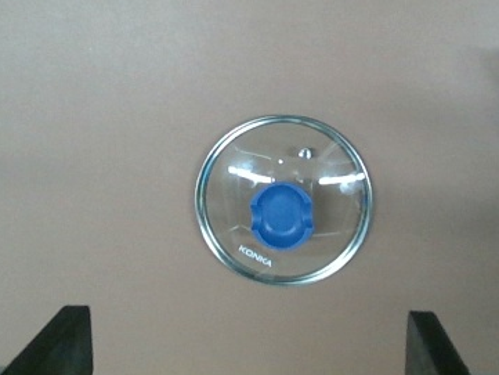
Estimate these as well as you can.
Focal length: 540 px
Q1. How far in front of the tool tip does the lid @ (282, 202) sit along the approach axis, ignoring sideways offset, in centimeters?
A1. Approximately 31.0 cm.

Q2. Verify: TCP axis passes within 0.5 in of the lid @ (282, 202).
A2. No

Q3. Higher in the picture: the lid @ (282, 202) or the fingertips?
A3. The lid @ (282, 202).

